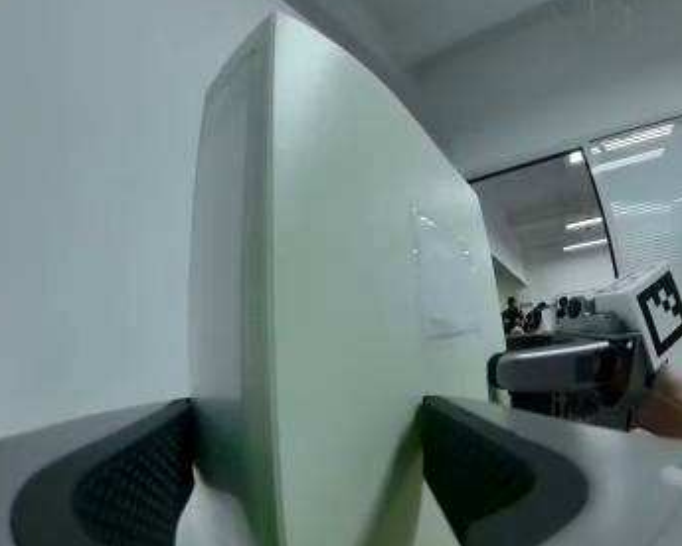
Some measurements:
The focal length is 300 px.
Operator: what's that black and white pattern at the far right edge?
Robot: it's a square printed marker, like the kind used for tracking.
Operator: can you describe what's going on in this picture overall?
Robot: a pale, boxy object fills the middle of the view, with two dark textured gripper pads on either side of it near the bottom. off to the right there's another device with a black and white square marker on it. behind that, a glass partition looks into a room with ceiling lights.
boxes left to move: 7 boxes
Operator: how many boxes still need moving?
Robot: 7 boxes
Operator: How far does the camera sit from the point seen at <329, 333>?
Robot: 72 millimeters
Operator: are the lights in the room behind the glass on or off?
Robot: they're on.
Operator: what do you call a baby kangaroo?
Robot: a joey
